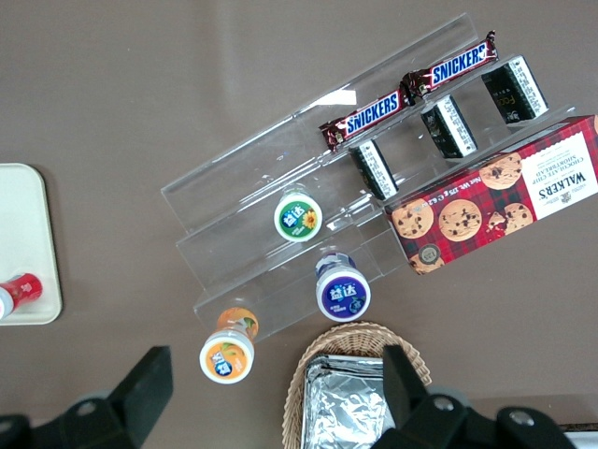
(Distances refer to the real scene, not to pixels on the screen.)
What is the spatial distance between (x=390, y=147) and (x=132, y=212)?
0.413 m

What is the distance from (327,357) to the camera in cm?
58.8

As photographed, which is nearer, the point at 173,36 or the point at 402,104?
the point at 402,104

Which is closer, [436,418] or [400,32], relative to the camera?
[436,418]

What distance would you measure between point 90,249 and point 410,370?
0.603 m

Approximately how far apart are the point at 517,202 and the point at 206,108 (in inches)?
16.95

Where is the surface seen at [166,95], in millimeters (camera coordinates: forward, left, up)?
(551, 204, 186)

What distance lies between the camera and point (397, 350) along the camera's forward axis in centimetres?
13.0

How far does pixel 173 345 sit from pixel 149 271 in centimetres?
13.3

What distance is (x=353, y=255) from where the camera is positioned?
46.0cm

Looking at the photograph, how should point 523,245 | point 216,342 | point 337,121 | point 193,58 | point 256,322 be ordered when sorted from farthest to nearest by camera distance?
point 523,245, point 193,58, point 256,322, point 337,121, point 216,342

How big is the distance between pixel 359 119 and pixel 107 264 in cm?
45.3

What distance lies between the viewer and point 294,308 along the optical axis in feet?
1.760

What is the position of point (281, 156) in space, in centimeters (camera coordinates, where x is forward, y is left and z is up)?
(56.2, 3.5, 9.9)

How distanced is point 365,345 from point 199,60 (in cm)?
51.4

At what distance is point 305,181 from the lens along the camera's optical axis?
0.571 metres

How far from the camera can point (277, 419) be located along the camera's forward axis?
2.125 ft

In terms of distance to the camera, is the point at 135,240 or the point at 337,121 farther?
the point at 135,240

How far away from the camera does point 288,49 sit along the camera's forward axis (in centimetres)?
54.2

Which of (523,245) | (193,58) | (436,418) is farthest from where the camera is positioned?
(523,245)

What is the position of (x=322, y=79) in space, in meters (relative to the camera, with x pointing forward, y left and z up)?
(0.549, -0.027, 0.211)

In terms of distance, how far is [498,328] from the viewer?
0.624 metres

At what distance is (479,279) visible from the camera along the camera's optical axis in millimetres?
605
